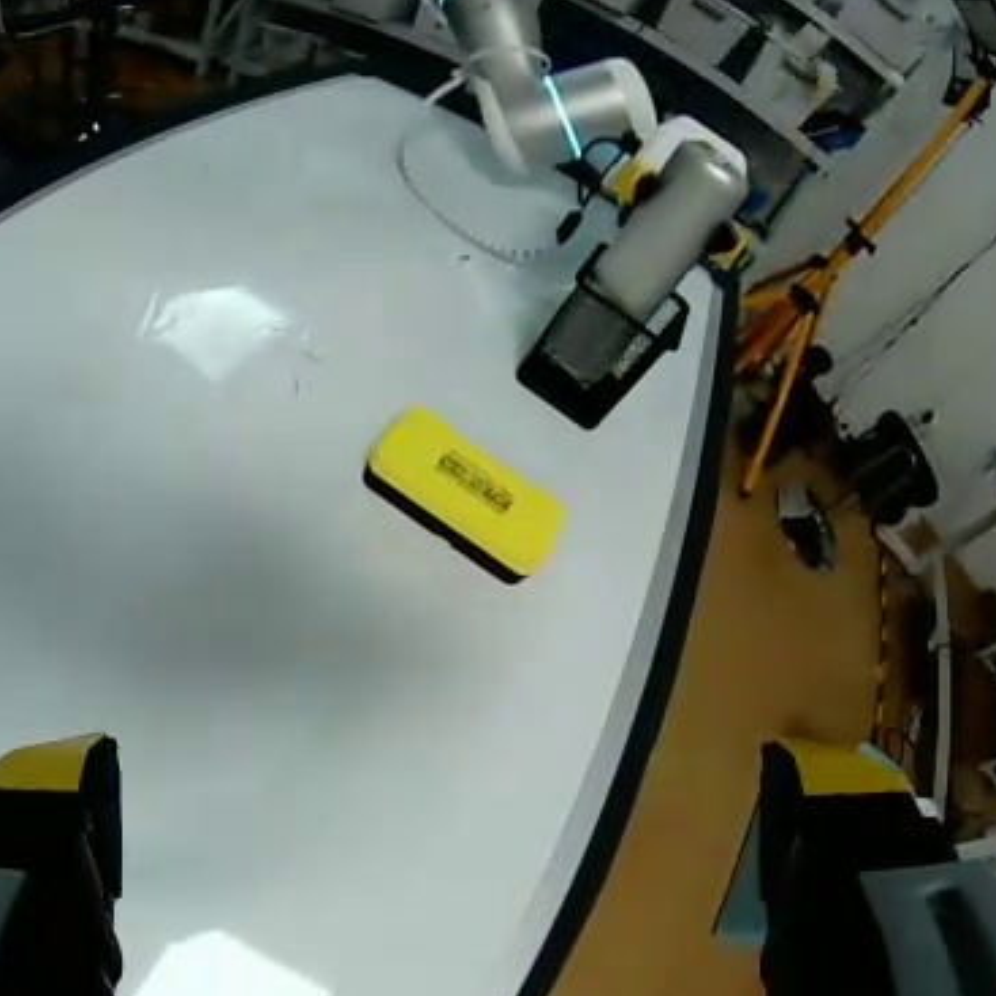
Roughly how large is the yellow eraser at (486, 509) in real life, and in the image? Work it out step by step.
Real span ≈ 11.1 cm
Edges: (383, 437), (550, 554)
Apparent span = √((550 - 383)² + (554 - 437)²) = 204 px
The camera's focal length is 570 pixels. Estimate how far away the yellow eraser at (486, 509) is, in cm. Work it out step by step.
Depth = focal length · real span / apparent span = 570 · 11.1 / 204 = 31.0 cm
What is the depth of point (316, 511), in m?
0.300
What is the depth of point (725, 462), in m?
1.800
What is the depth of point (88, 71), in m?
1.310
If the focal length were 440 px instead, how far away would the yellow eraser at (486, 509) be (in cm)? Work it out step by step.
Depth = focal length · real span / apparent span = 440 · 11.1 / 204 = 23.9 cm
